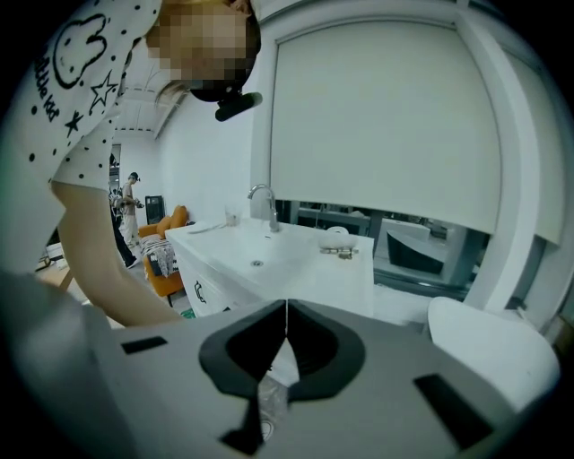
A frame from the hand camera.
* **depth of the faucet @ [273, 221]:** 68.5 centimetres
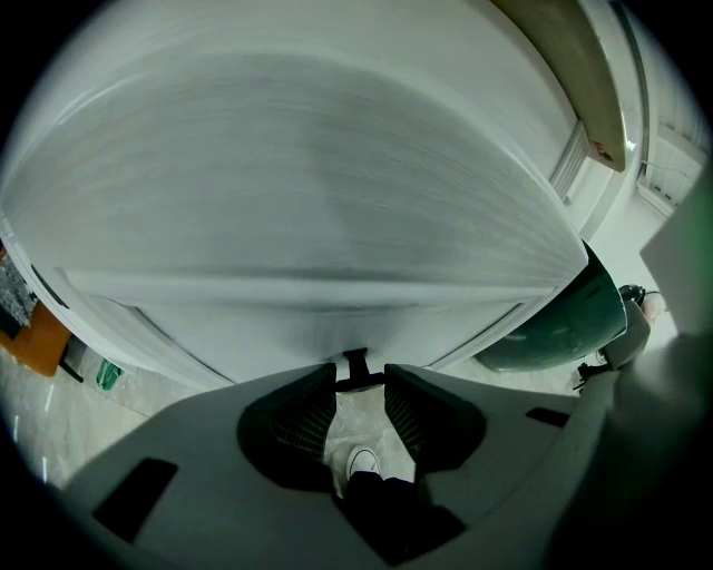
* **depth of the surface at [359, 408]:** 47.7 centimetres
